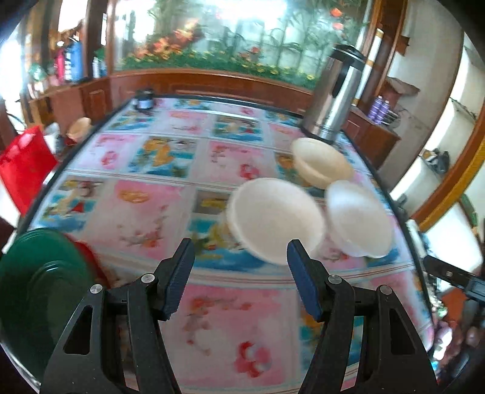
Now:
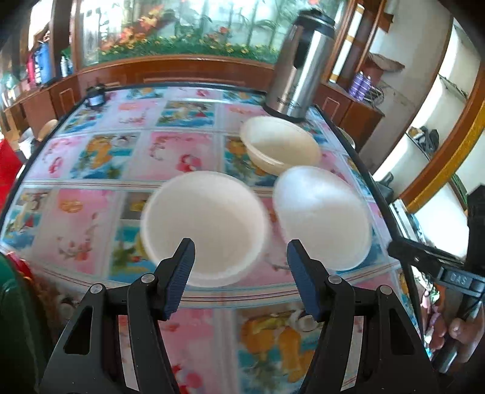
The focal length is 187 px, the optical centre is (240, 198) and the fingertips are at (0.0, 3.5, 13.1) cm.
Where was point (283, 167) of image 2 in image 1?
[329, 181]
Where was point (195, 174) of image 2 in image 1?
[267, 180]
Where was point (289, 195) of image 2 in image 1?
[336, 204]
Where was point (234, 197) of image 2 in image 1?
[300, 202]
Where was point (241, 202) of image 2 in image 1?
[305, 206]
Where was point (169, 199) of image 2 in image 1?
[250, 199]
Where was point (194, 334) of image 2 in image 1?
[264, 312]
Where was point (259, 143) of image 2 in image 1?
[308, 160]
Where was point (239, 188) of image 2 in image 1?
[303, 195]
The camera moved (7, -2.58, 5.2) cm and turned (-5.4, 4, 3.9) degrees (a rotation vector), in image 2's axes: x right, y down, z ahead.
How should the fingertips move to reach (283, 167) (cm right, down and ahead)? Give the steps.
Same point in image 1: (329, 181)
Lens distortion: too large to triangulate
Depth by eye ≈ 26.3 cm
Right of the camera ≈ 6.3 cm
Down from the camera ≈ -4.4 cm
Offset = (right, down, depth) − fingertips = (6.3, -4.4, 26.3) − (0.0, 3.5, 13.1) = (6.3, -7.9, 13.2) cm
If I closed now, would that point be between the fingertips? no
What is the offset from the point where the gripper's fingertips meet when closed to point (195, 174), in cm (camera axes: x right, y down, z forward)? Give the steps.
Same point in image 1: (267, 180)
Lens distortion: small
Without the rotation = (267, 180) rotated by (5.4, -4, -3.9) degrees = (252, 161)
Parallax in x = 252 − 195 = 57 px
Pixels from centre = 252 − 240 = 12 px
Depth = (focal length × move right − pixels from centre × move ahead) / parallax = (187 × 7 − 12 × 5.2) / 57 = (1309 − 62.4) / 57 = 1246.6 / 57 = 21.9 cm
Right of the camera = (x − centre x) × depth / focal length = (195 − 240) × 21.9 / 187 = -5.3 cm
Down from the camera = (y − centre y) × depth / focal length = (174 − 198) × 21.9 / 187 = -2.8 cm
Offset = (right, down, depth) − fingertips = (-5.3, -2.8, 21.9) − (0.0, 3.5, 13.1) = (-5.3, -6.3, 8.8) cm
If I closed now, would that point be between the fingertips? no
